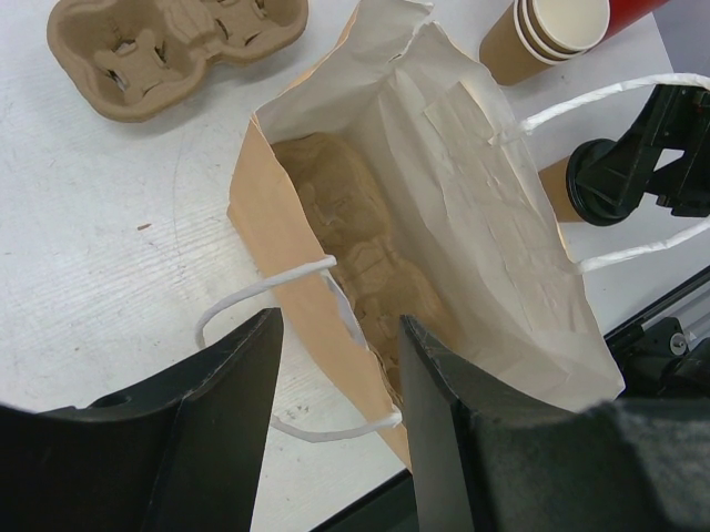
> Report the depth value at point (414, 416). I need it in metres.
0.109 metres
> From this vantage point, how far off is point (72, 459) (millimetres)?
47 millimetres
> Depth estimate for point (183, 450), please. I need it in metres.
0.068 metres
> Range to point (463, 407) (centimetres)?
7.1 centimetres
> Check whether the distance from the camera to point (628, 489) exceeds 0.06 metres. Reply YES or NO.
NO
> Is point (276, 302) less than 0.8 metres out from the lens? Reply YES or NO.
YES
